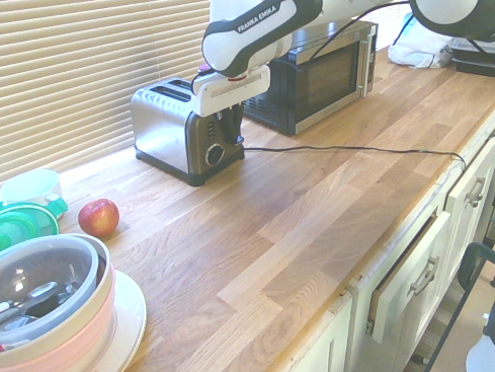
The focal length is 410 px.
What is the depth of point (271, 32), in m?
0.62
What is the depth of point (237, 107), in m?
0.93
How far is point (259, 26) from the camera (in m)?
0.63
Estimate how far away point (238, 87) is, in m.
0.89
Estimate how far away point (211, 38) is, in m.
0.69
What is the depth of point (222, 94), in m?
0.87
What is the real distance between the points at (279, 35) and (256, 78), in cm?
30.7
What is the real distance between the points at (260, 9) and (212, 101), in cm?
28.8
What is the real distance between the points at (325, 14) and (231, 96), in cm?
35.5
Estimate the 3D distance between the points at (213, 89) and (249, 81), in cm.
10.1
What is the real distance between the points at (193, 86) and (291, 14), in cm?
30.6
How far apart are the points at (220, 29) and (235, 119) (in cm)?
29.6
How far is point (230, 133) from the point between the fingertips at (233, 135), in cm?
1.6
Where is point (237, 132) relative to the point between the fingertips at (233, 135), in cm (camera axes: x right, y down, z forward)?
1.1, -0.7, -1.1
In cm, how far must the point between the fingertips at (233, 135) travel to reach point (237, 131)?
1.9
